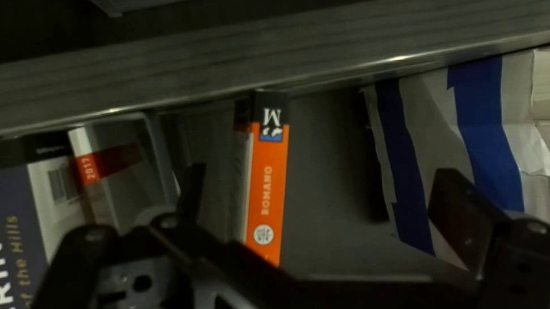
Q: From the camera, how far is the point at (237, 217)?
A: 0.169 m
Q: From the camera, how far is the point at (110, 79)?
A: 0.152 m
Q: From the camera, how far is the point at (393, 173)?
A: 0.475 m
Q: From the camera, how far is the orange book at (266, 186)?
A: 0.165 m
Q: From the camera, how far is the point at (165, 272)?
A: 0.115 m
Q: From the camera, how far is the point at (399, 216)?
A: 0.481 m
